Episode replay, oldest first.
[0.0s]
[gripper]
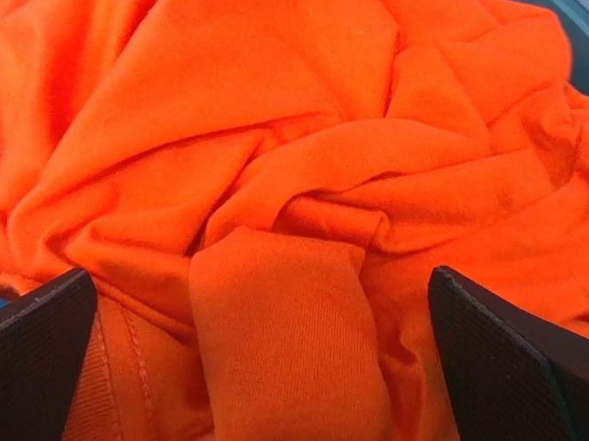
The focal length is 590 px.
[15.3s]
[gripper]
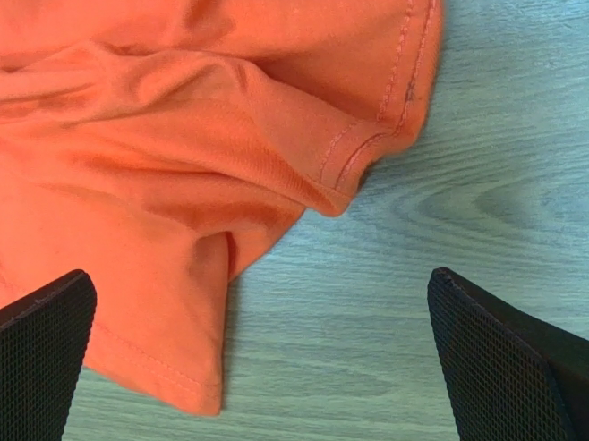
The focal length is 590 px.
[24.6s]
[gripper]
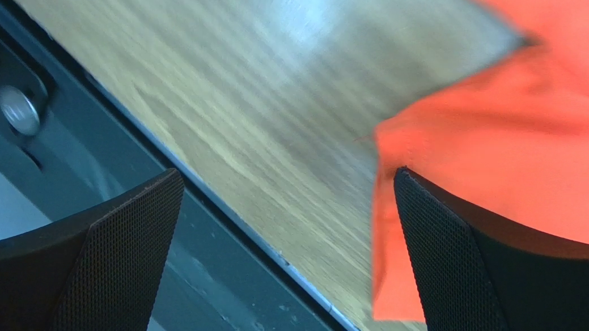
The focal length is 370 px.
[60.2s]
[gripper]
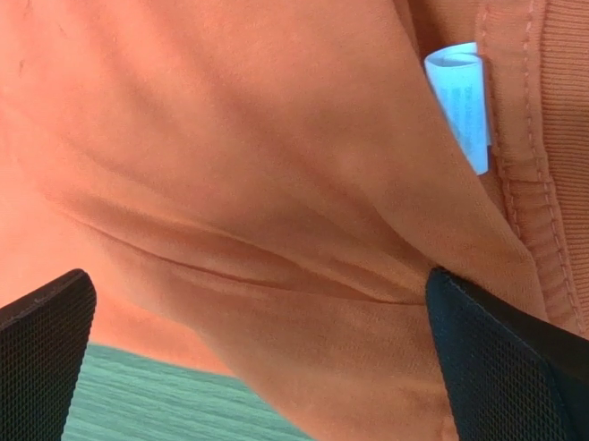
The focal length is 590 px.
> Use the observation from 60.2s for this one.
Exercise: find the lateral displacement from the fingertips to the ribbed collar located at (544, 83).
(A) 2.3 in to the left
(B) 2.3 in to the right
B
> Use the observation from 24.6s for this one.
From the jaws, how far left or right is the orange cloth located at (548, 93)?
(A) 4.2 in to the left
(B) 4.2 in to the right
B
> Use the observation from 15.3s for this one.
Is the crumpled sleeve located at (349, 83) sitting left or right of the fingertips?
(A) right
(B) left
A
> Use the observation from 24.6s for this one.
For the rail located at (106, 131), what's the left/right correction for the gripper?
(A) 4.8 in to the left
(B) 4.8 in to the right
A
